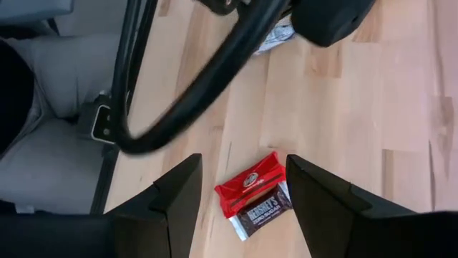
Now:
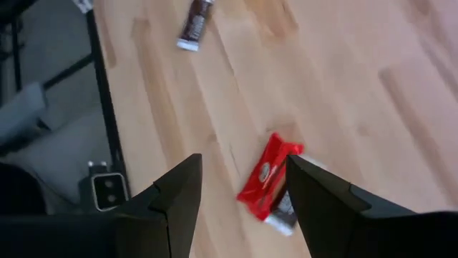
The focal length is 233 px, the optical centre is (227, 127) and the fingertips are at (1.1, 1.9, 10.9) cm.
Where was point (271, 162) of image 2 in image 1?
[260, 174]
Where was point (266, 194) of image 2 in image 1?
[242, 198]
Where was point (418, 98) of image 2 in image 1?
[403, 186]
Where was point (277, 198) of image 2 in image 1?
[249, 205]
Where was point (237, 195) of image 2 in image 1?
[217, 186]
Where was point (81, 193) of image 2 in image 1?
[79, 115]
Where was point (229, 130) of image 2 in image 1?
[237, 129]
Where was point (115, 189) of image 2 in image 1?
[112, 125]
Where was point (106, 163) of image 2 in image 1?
[113, 96]
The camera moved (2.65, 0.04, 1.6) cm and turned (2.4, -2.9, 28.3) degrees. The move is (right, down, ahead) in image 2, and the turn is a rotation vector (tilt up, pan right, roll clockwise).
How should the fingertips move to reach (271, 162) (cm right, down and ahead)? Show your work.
Same point in image 1: (260, 174)
Lens distortion: small
Corrected for the turn = (260, 174) rotated by (-2.4, 2.9, -28.3) degrees = (293, 160)
Parallax in x = 293 - 271 = 22 px
Pixels from centre = 293 - 227 = 66 px
Depth = (focal length * move right - pixels from centre * move ahead) / parallax = (233 * 2.65 - 66 * 1.6) / 22 = (617.45 - 105.6) / 22 = 511.85 / 22 = 23.3 cm
Right of the camera = (x - centre x) * depth / focal length = (271 - 227) * 23.3 / 233 = 4.4 cm
Down from the camera = (y - centre y) * depth / focal length = (162 - 127) * 23.3 / 233 = 3.5 cm
Offset = (right, down, depth) - fingertips = (4.4, 3.5, 23.3) - (1.1, 1.9, 10.9) = (3.3, 1.6, 12.4) cm
Between the fingers? no
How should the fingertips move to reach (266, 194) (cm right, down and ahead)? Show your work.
Same point in image 1: (242, 198)
Lens distortion: small
Corrected for the turn = (242, 198) rotated by (-2.4, 2.9, -28.3) degrees = (289, 190)
Parallax in x = 289 - 266 = 23 px
Pixels from centre = 289 - 227 = 62 px
Depth = (focal length * move right - pixels from centre * move ahead) / parallax = (233 * 2.65 - 62 * 1.6) / 23 = (617.45 - 99.2) / 23 = 518.25 / 23 = 22.5 cm
Right of the camera = (x - centre x) * depth / focal length = (266 - 227) * 22.5 / 233 = 3.8 cm
Down from the camera = (y - centre y) * depth / focal length = (194 - 127) * 22.5 / 233 = 6.5 cm
Offset = (right, down, depth) - fingertips = (3.8, 6.5, 22.5) - (1.1, 1.9, 10.9) = (2.7, 4.6, 11.6) cm
Between the fingers? no
